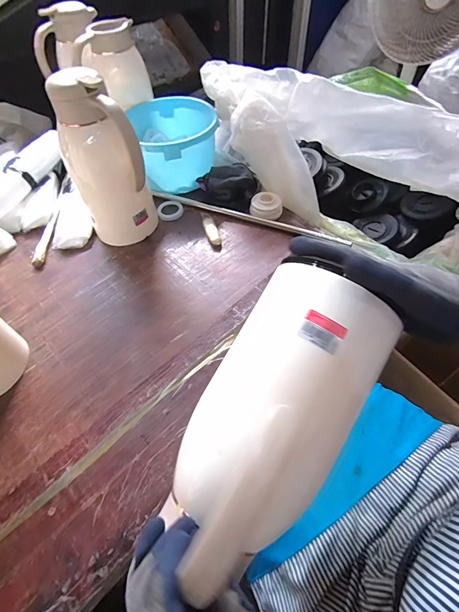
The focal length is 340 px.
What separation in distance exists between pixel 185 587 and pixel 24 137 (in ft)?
6.782

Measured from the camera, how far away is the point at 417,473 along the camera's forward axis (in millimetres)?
443

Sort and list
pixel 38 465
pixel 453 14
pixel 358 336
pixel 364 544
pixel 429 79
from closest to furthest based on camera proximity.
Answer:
1. pixel 358 336
2. pixel 364 544
3. pixel 38 465
4. pixel 453 14
5. pixel 429 79

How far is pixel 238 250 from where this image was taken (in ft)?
2.183

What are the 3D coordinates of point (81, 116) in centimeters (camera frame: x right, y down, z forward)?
(-22.9, -29.3, 52.6)

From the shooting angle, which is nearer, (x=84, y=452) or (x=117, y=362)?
(x=84, y=452)

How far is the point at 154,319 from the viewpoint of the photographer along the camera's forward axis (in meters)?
0.571

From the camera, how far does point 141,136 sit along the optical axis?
0.814 m

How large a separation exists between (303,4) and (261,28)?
0.255 meters

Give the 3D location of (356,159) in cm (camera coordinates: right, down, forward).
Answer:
(26.8, -30.9, 71.8)

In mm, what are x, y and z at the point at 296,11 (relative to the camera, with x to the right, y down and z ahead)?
(363, -1600, 1846)

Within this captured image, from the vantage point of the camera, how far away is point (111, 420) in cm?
47.7

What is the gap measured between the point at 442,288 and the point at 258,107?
55.2cm

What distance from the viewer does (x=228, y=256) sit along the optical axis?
2.158ft

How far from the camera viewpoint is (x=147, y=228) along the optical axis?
2.254 ft

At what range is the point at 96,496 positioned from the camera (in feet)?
1.380

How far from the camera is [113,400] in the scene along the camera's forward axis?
19.44 inches

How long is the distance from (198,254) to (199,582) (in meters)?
0.524

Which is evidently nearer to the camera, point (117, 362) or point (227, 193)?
point (117, 362)

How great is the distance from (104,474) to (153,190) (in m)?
0.579

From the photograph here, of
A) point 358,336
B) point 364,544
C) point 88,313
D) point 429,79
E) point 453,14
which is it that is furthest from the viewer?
point 429,79

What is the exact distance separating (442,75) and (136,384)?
1580 mm

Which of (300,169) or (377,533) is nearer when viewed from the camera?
(377,533)
